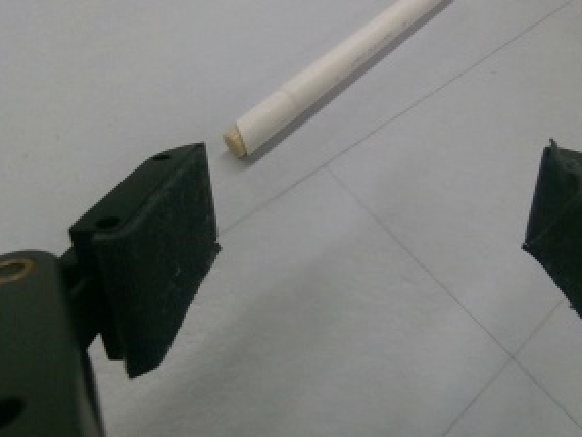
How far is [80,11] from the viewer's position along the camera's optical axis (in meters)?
0.206

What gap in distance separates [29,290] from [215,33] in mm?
160

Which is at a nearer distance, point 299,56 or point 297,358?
point 297,358

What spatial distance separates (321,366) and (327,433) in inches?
0.73

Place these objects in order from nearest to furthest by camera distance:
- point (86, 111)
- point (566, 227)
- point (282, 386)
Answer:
point (566, 227)
point (282, 386)
point (86, 111)

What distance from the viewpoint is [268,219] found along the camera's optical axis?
157mm

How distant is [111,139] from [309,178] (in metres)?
0.075

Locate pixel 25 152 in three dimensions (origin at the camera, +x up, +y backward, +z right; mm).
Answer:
(24, -170, -94)

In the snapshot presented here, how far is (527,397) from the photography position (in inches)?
5.02

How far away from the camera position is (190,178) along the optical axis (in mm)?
97

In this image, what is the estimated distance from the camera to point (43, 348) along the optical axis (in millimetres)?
60

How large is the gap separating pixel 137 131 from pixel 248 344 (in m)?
0.092

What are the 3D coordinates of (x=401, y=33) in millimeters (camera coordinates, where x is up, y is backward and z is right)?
(86, -201, 52)

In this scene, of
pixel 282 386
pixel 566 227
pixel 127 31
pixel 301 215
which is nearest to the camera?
pixel 566 227

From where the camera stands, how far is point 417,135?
174 millimetres

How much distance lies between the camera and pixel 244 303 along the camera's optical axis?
143 millimetres

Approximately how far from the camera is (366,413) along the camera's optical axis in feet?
0.416

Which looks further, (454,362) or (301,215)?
(301,215)

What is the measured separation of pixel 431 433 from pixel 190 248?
87 mm

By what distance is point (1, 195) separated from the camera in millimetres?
161

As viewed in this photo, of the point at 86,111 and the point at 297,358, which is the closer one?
the point at 297,358

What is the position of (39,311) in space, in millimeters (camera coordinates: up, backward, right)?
(-13, -66, -35)

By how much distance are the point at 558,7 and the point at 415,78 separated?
0.099m
